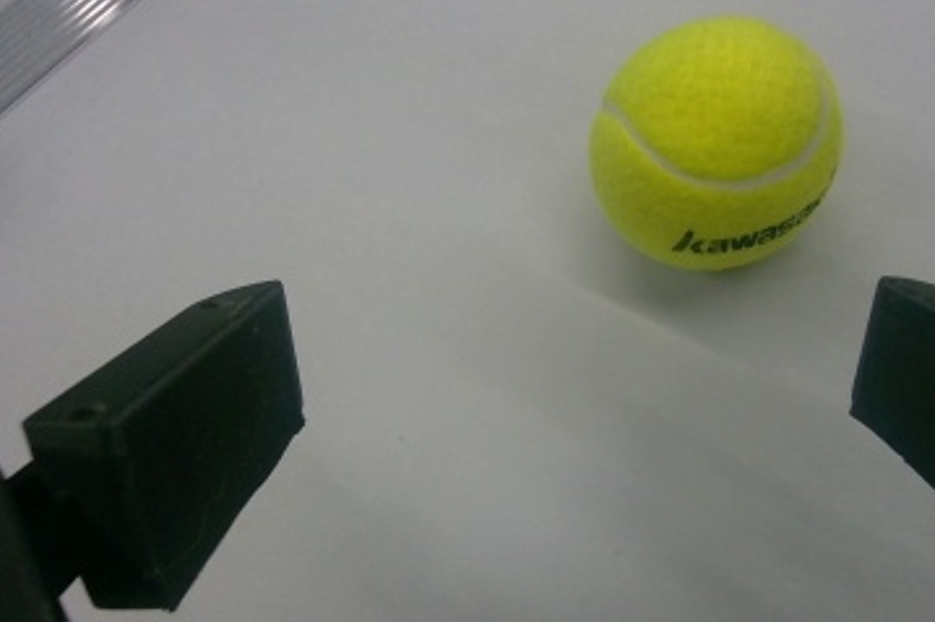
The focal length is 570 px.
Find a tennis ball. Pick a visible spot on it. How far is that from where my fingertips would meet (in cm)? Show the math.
Where the fingertips would meet: at (580, 342), depth ≈ 11.2 cm
Tennis ball: at (717, 123), depth ≈ 12.6 cm
Forward = object depth - fingertip depth = 12.6 - 11.2 = 1.4 cm
Right of the fingertips ≈ 3.2 cm
Down from the fingertips ≈ -4.8 cm
Total distance = sqrt(forward^2 + right^2 + down^2) = sqrt(1.4^2 + 3.2^2 + (-4.8)^2) = 5.9 cm
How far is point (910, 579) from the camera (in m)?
0.13
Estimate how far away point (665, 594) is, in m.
0.14
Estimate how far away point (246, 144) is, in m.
0.25
